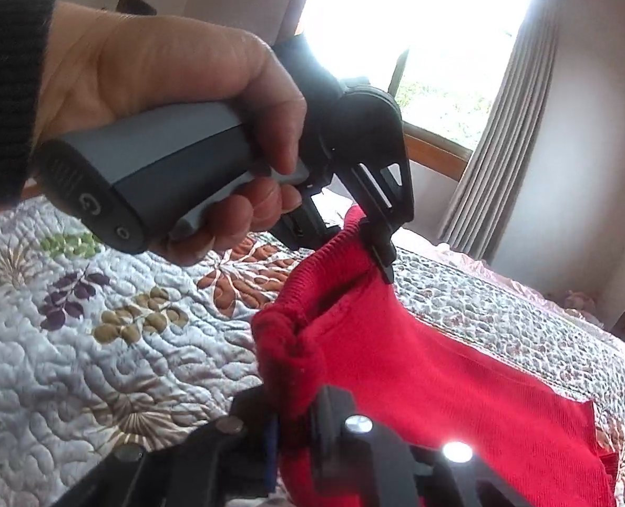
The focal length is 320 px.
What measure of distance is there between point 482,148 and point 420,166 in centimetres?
40.1

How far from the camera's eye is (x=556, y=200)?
148.5cm

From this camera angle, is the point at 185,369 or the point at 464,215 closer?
the point at 185,369

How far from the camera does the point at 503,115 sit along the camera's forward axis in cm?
141.7

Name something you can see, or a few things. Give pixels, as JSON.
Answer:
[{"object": "bright window", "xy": [410, 24]}]

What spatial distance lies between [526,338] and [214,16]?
273.4 cm

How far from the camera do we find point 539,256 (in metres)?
1.61

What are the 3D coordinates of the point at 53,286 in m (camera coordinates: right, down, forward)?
(-0.256, 0.027, 0.244)

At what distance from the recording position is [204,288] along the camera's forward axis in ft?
1.04

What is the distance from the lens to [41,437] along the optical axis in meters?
0.13

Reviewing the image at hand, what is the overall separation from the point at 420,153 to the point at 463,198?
0.38 meters

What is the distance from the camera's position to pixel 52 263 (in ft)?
0.91

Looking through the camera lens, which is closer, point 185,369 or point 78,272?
point 185,369

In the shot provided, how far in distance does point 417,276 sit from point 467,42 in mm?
1984

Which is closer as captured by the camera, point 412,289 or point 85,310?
point 85,310

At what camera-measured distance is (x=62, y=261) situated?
0.937 feet

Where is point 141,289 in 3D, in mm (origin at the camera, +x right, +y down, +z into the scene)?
(-168, 33, 285)

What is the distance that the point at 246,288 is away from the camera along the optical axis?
333 mm
